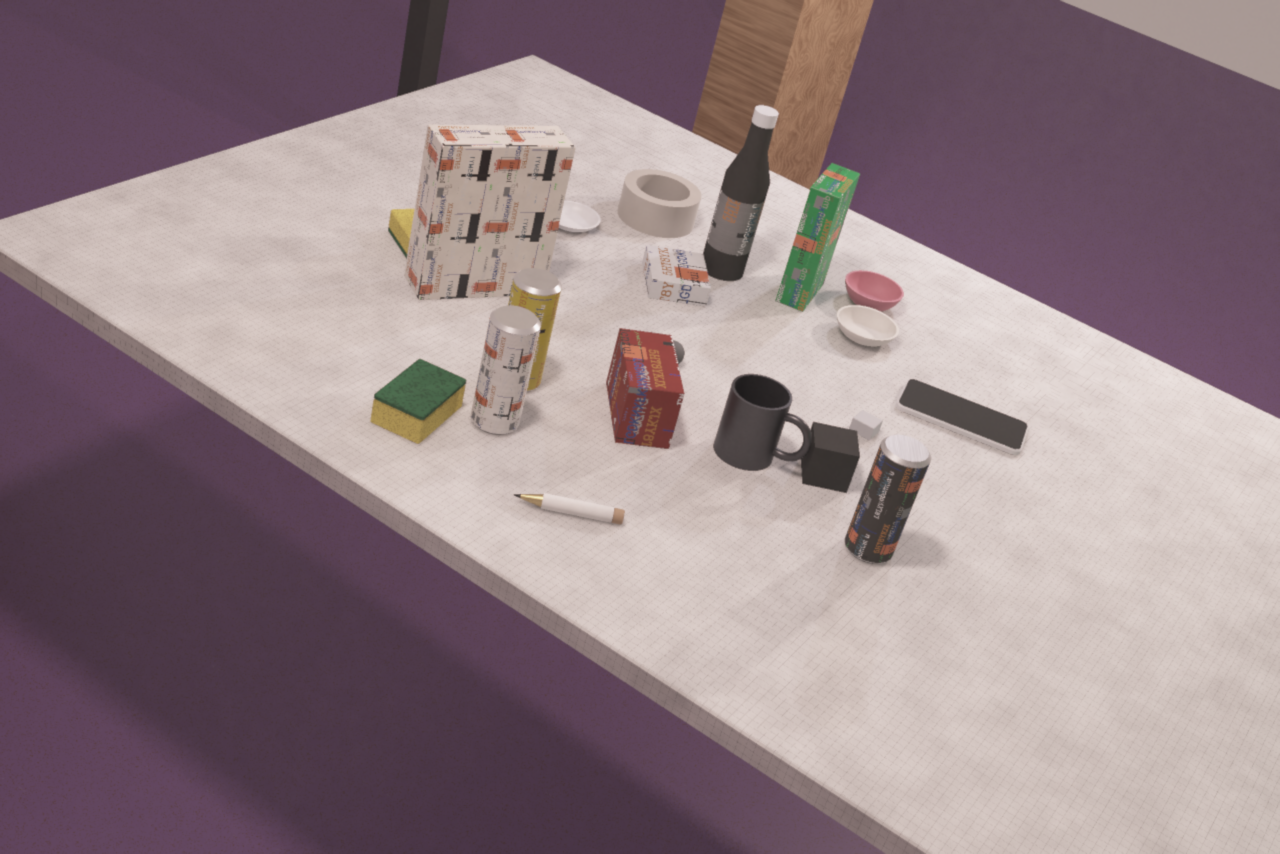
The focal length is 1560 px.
Q1. Does the box located at (817, 236) or the can located at (887, 498) sit farther from the camera?
a: the can
b: the box
A1. b: the box

Q2. What's the camera depth reading for the bottle located at (741, 201)?
a: 1.99 meters
b: 0.99 meters
A2. a: 1.99 meters

Q3. What distance is the spot at (504, 225) from the camera at?
a: 1.83 meters
b: 3.98 meters
c: 2.70 meters
A3. a: 1.83 meters

